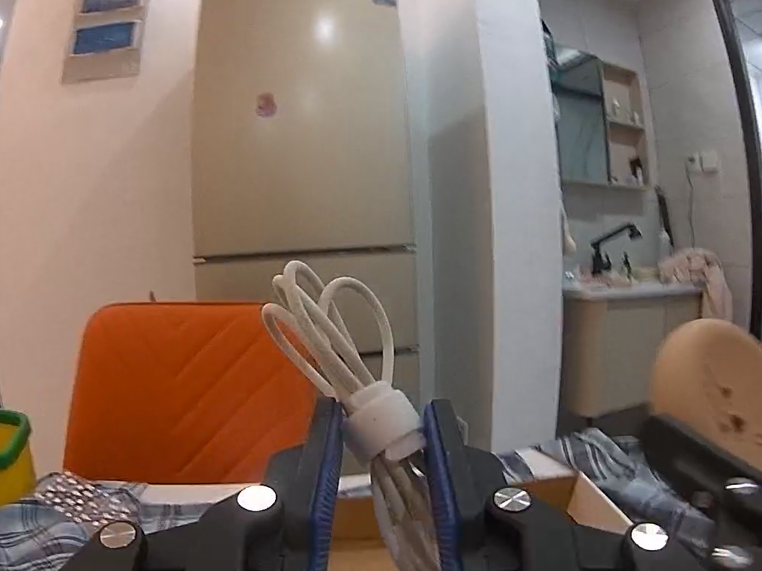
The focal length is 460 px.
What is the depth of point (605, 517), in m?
0.271
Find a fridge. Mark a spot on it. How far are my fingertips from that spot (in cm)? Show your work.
Where the fingertips would meet: at (375, 412), depth ≈ 13.1 cm
Fridge: at (297, 94), depth ≈ 99.7 cm
Forward = object depth − fingertip depth = 99.7 − 13.1 = 86.6 cm
Right of the fingertips ≈ -18.4 cm
Down from the fingertips ≈ -49.8 cm
Distance = √(forward² + right² + down²) = √(86.6² + (-18.4)² + (-49.8)²) = 101.6 cm
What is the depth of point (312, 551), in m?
0.070
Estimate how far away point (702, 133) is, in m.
1.602
